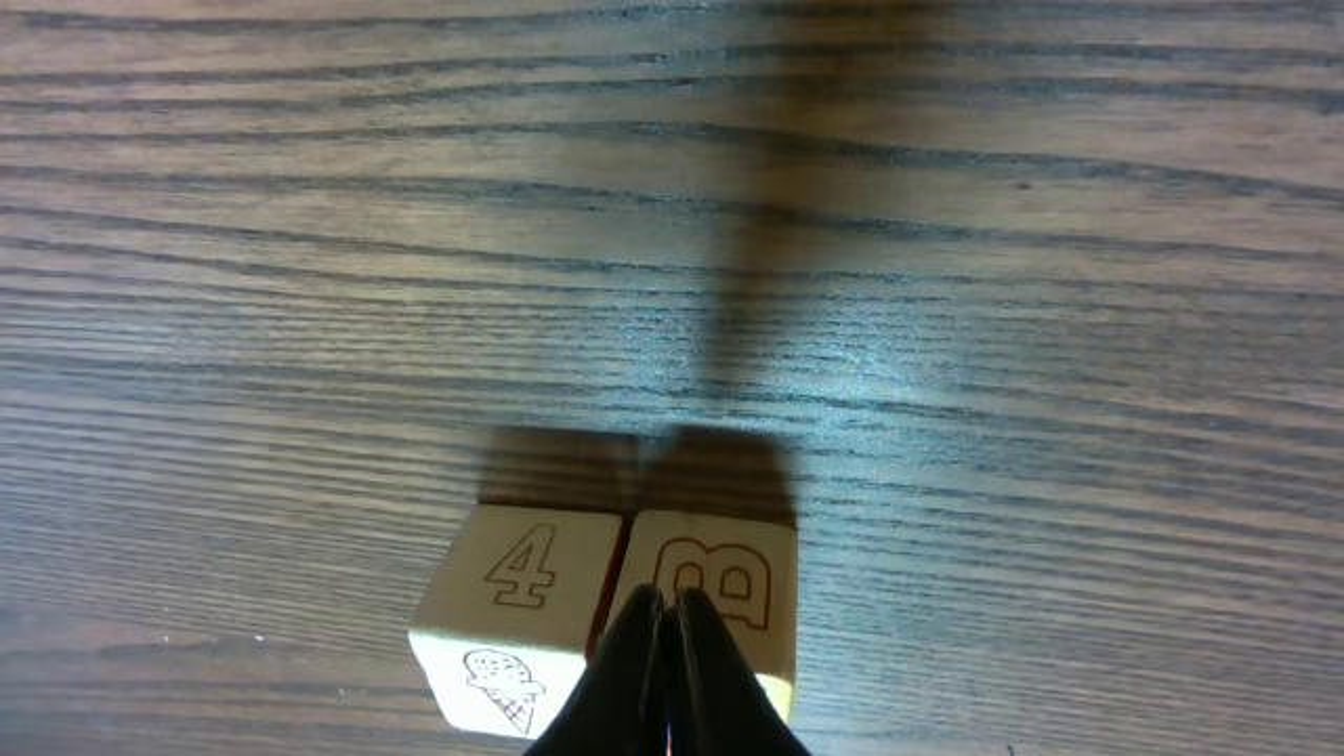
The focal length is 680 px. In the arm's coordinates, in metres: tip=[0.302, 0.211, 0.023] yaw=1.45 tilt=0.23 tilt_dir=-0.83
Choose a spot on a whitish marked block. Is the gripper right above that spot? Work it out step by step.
Whitish marked block: pixel (500, 628)
Spot straight below the gripper: (692, 476)
Offset right in the image ~ -0.026 m
Offset up in the image ~ -0.011 m
Image right, in the arm's axes = (cos(yaw), sin(yaw)) = (cos(1.45), sin(1.45)) = (0.121, 0.993)
Image up, in the arm's axes = (-sin(yaw), cos(yaw)) = (-0.993, 0.121)
Move = offset right * image right + offset up * image up = -0.026 * (0.121, 0.993) + (-0.011) * (-0.993, 0.121) = (0.008, -0.027) m
New position = tip + move = (0.302, 0.211) + (0.008, -0.027) = (0.310, 0.184) m
Length of the move = sqrt(0.008**2 + (-0.027)**2) = 0.028 m
Lined up (within 0.02 m)? 0.028 >= 0.02, so no
